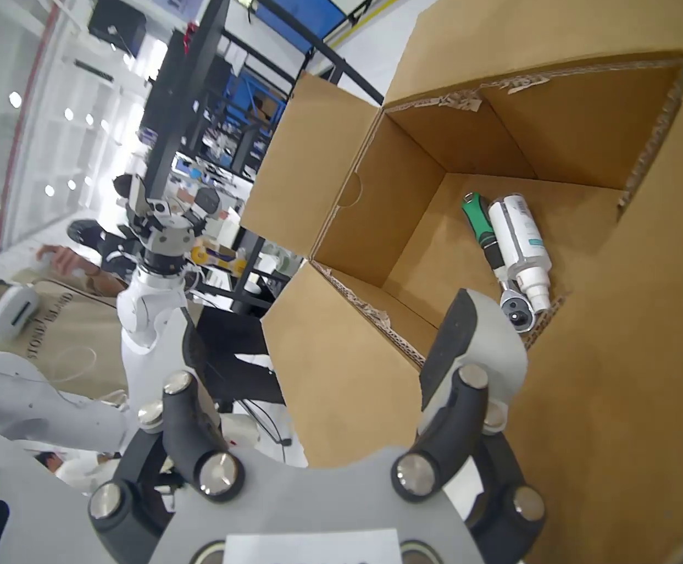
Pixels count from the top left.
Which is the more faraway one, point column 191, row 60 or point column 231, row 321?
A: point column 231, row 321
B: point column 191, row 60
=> A
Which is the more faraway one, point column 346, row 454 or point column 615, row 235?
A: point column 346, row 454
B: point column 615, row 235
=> B
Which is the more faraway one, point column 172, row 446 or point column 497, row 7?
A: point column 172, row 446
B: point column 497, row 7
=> B
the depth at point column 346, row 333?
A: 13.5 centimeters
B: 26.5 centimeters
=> B
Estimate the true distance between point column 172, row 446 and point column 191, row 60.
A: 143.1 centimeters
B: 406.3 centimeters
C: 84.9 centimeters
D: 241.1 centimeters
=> C
